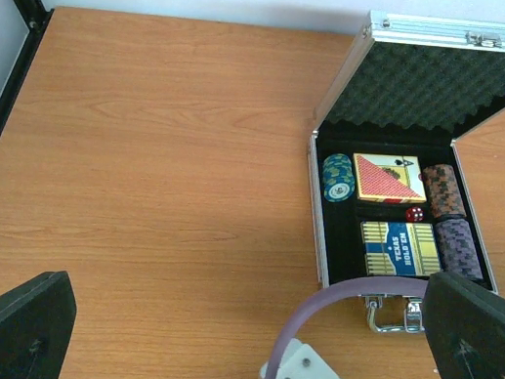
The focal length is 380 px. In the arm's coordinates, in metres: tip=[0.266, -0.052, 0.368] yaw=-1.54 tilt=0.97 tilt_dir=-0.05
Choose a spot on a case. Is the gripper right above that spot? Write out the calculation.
Case: at (418, 81)
Going straight down, the gripper lands at: (209, 362)
Gap right in the image ≈ 0.202 m
Gap up in the image ≈ 0.256 m
Image right, in the arm's axes = (cos(yaw), sin(yaw)) = (cos(-1.54), sin(-1.54)) = (0.031, -1.000)
Image up, in the arm's axes = (-sin(yaw), cos(yaw)) = (1.000, 0.031)
Move = gap right × image right + gap up × image up = 0.202 × (0.031, -1.000) + 0.256 × (1.000, 0.031) = (0.262, -0.194) m
Goal = tip + move = (0.266, -0.052) + (0.262, -0.194) = (0.528, -0.246) m
Length of the move = √(0.262² + (-0.194)²) = 0.326 m
Lined up (within 0.02 m)? 0.326 ≥ 0.02, so no
